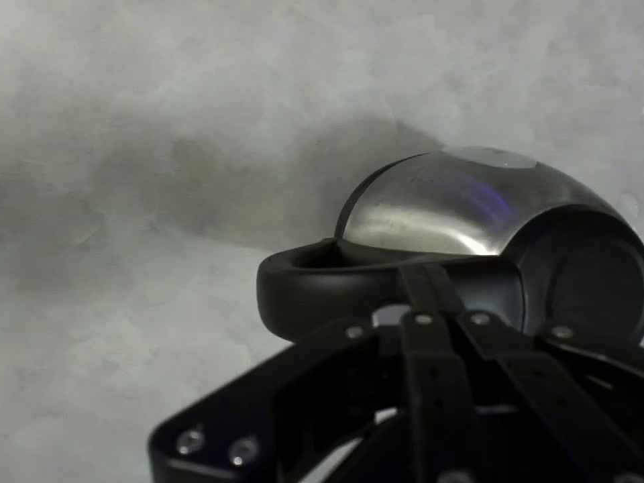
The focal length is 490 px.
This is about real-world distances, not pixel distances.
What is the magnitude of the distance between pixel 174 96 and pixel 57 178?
11.3 cm

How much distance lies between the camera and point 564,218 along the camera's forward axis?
0.212m

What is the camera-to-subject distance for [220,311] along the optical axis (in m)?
0.421

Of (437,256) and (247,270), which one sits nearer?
(437,256)

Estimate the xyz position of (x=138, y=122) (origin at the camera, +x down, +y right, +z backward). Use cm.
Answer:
(-9.5, -14.6, -39.8)

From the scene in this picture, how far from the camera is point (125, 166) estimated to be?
401 mm

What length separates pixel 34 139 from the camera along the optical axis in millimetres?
393

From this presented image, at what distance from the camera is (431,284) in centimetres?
15.0

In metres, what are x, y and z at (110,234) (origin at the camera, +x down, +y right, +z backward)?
(-0.006, -0.172, -0.406)

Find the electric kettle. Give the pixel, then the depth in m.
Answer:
(430, 212), 0.262 m

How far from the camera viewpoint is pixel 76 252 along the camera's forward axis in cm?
40.5

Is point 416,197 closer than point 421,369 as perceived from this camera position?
No

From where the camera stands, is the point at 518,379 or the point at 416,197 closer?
the point at 518,379

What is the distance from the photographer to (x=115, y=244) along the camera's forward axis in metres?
0.407

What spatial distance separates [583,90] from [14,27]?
468 millimetres

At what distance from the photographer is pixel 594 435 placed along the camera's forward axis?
77 millimetres

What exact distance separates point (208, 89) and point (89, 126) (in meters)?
0.098

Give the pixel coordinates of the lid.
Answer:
(602,274)

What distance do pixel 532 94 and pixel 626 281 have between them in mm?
256
